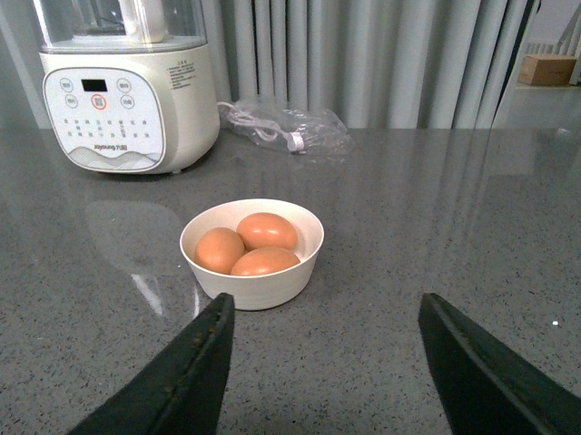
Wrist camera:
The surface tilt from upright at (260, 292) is 17°.
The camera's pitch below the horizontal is 30°.
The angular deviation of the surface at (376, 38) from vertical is 1°.
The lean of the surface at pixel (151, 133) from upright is 2°.
